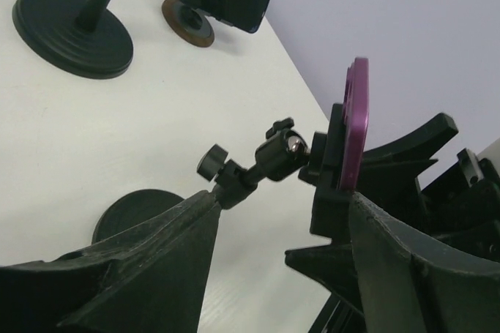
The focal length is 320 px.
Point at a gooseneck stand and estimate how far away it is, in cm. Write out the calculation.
Location: (69, 28)
Edge pixels: (21, 36), (125, 28)
Size in the image = √((125 - 21)² + (36 - 28)²) = 104 px
Physical size ≈ 10.7 cm
Distance from the camera = focal length × physical size / size in the image = 320 × 10.7 / 104 = 32.9 cm
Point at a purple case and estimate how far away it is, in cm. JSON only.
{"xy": [357, 80], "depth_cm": 15.3}
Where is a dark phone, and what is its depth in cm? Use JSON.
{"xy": [230, 0], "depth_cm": 47.3}
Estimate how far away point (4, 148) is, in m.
0.255
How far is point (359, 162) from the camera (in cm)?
15.5
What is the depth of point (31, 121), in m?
0.279
